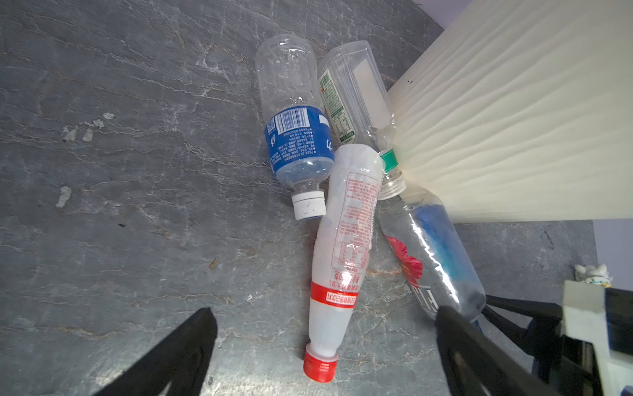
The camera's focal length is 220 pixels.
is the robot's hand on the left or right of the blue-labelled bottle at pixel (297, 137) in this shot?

Right

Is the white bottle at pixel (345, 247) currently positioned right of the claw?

Yes

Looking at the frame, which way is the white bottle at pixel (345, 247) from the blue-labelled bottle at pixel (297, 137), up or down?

Down

